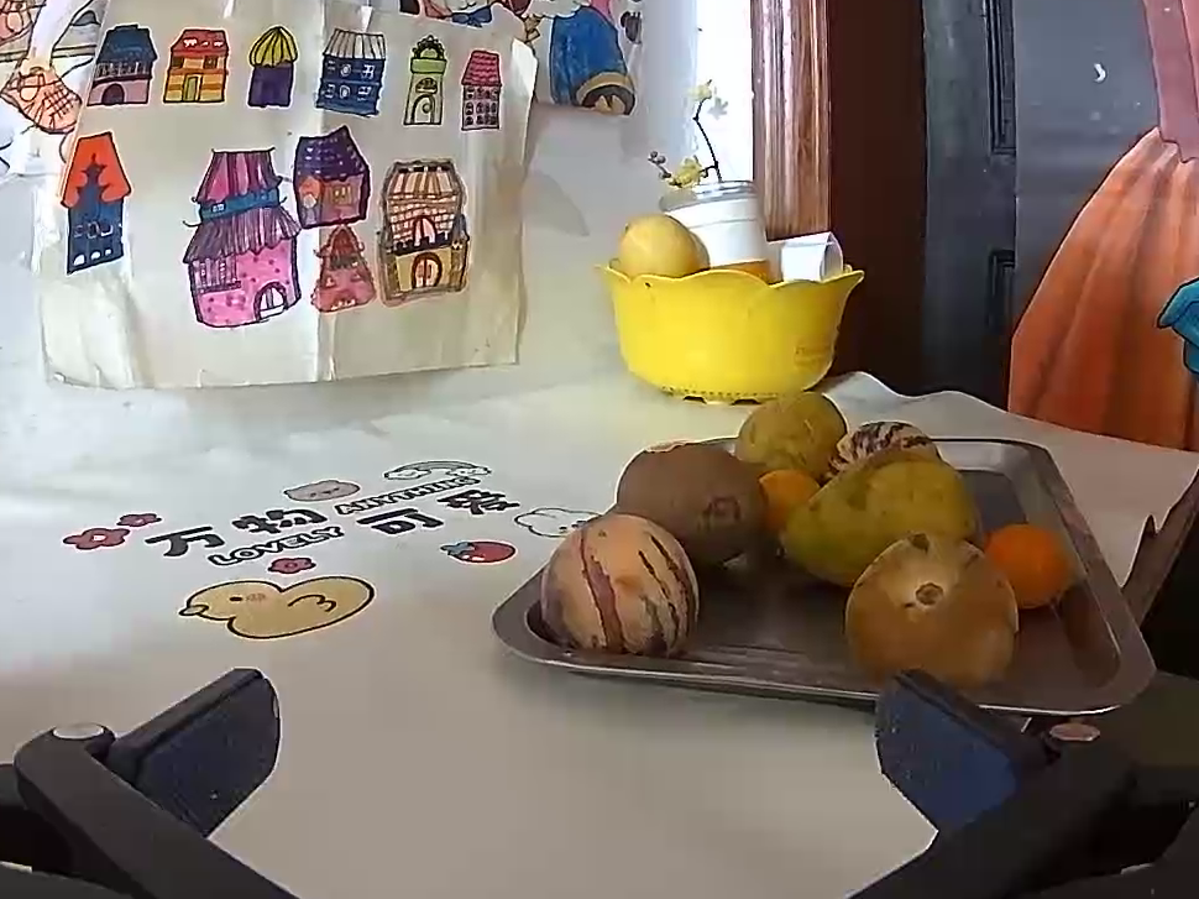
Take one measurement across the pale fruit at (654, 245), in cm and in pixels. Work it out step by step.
Physical span: about 5.9 cm
Edge pixels: (620, 244), (701, 247)
Span in pixels = sqrt((701 - 620)^2 + (247 - 244)^2) = 81 px
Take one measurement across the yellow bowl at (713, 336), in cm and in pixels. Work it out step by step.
Physical span: about 16.7 cm
Edge pixels: (618, 331), (835, 336)
Span in pixels = sqrt((835 - 618)^2 + (336 - 331)^2) = 217 px
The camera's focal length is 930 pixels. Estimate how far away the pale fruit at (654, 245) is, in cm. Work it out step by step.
Depth = focal length * physical span / span in pixels = 930 * 5.9 / 81 = 67.7 cm
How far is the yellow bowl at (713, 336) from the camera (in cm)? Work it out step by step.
Depth = focal length * physical span / span in pixels = 930 * 16.7 / 217 = 71.6 cm
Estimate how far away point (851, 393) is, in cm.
71.4
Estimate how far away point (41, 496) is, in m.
0.439
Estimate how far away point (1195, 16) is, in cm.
67.9
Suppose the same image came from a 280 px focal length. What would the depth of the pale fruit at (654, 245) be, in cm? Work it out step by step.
Depth = focal length * physical span / span in pixels = 280 * 5.9 / 81 = 20.4 cm
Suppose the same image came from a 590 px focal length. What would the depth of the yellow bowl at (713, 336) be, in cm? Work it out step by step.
Depth = focal length * physical span / span in pixels = 590 * 16.7 / 217 = 45.4 cm
